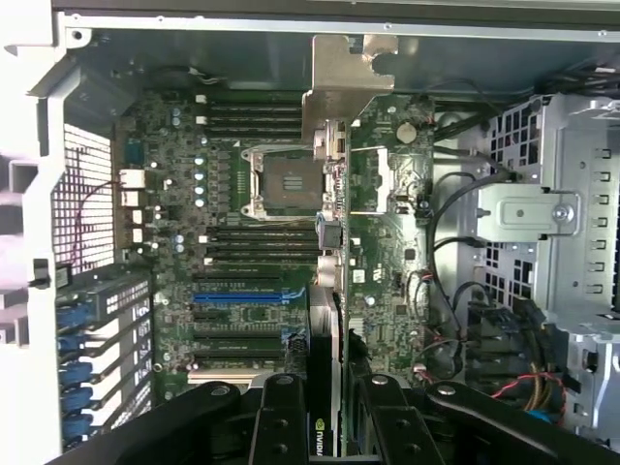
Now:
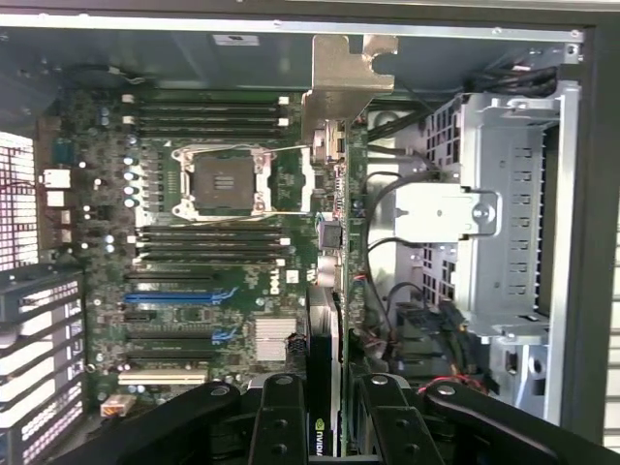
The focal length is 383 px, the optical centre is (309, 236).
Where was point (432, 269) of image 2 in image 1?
[499, 269]
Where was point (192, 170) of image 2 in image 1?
[261, 170]
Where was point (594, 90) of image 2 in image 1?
out of view
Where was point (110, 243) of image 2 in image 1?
[180, 243]
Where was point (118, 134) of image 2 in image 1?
[188, 134]
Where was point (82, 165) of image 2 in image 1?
[154, 165]
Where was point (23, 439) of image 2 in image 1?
hidden
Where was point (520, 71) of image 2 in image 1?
[604, 73]
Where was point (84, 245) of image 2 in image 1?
[155, 245]
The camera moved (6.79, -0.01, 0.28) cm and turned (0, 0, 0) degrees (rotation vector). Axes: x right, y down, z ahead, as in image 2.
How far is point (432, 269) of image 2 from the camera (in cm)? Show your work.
In image 1: (499, 269)
Lens distortion: small
Without the rotation = (499, 269) rotated by (0, 0, 0) degrees = (499, 269)
Parallax in x = 499 - 432 = 67 px
Pixels from centre = 499 - 309 = 190 px
Depth = (focal length * move right - pixels from centre * move ahead) / parallax = (383 * 6.79 - 190 * 0.28) / 67 = (2600.57 - 53.2) / 67 = 2547.37 / 67 = 38.0 cm
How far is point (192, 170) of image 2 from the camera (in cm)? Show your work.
In image 1: (261, 170)
Lens distortion: small
Without the rotation = (261, 170) rotated by (0, 0, 0) degrees = (261, 170)
Parallax in x = 261 - 192 = 69 px
Pixels from centre = 261 - 309 = -48 px
Depth = (focal length * move right - pixels from centre * move ahead) / parallax = (383 * 6.79 - (-48) * 0.28) / 69 = (2600.57 - (-13.44)) / 69 = 2614.01 / 69 = 37.9 cm
